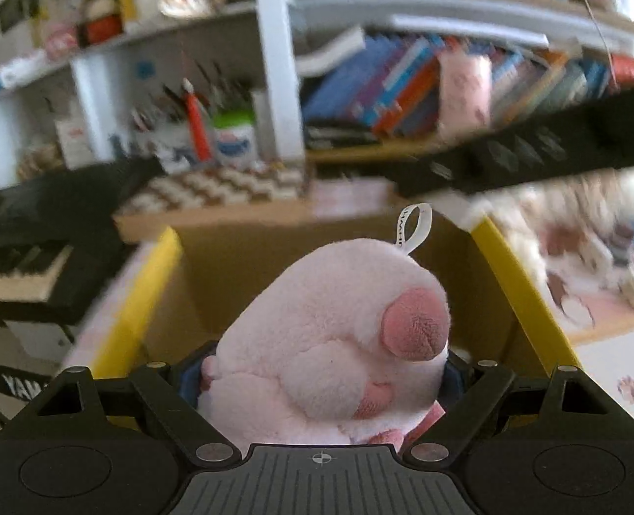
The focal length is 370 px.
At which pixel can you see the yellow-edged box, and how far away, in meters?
[524,291], 0.178 meters

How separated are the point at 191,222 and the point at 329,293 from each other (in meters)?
0.395

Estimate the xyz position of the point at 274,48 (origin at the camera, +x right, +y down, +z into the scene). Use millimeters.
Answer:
(-63, -300, 467)

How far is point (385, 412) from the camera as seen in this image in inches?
4.04

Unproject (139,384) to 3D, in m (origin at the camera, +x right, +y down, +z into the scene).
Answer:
(-0.046, 0.033, 0.083)

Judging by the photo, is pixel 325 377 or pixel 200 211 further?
pixel 200 211

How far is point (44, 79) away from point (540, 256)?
1.189m

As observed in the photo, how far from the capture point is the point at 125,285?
0.402 m

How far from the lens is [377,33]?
535mm

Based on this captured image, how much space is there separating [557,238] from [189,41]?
81.6 centimetres

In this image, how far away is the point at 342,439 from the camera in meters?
0.099

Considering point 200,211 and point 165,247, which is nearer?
point 165,247

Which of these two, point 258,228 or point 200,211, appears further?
point 200,211

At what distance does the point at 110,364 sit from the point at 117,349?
11 millimetres

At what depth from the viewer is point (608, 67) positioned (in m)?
0.502

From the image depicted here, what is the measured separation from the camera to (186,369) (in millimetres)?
109

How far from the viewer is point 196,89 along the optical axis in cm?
71.5

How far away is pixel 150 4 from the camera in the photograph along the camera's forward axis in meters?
0.388
